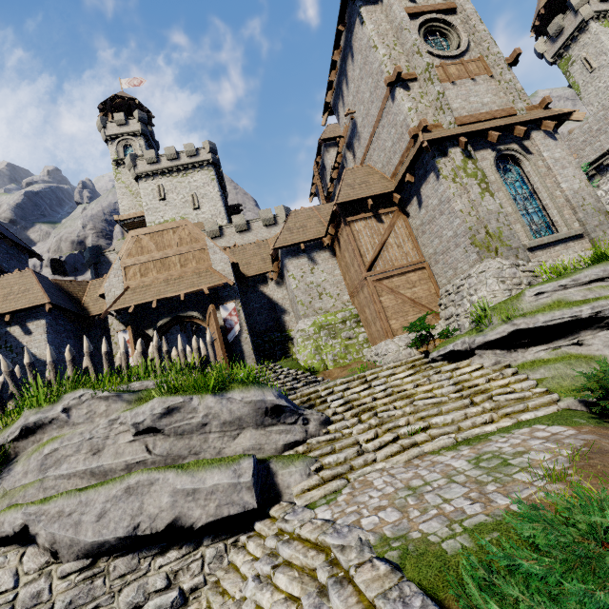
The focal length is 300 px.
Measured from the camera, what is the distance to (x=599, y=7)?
1447 inches

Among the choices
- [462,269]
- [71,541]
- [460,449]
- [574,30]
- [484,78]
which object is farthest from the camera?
[574,30]

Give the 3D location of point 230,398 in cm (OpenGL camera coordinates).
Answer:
(-177, -225, -732)

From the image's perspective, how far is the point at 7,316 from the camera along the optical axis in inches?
559

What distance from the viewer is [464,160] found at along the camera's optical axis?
11.7 metres

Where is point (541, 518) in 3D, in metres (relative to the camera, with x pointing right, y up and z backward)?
(2.11, -1.90, -2.71)

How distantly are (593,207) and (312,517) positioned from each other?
1458 centimetres

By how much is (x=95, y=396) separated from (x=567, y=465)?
9110 mm

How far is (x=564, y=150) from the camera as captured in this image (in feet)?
41.2

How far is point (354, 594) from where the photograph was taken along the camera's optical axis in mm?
3523

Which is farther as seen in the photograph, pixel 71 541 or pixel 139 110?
pixel 139 110

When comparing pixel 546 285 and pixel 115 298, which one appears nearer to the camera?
pixel 546 285

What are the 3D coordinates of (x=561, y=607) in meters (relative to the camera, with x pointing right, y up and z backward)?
(1.96, -2.31, -2.32)

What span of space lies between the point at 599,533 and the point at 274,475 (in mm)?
5706

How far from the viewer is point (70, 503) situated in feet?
18.4

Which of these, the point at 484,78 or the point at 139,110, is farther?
the point at 139,110

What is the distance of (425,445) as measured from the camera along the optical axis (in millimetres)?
7332

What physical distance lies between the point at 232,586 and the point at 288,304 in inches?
567

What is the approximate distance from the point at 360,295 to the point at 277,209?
22.4 m

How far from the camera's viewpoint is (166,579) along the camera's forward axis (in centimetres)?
588

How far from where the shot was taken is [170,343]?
2294 centimetres

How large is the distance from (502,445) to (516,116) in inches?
531

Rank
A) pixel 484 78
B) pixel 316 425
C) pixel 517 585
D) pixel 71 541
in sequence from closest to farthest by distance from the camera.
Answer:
pixel 517 585 → pixel 71 541 → pixel 316 425 → pixel 484 78
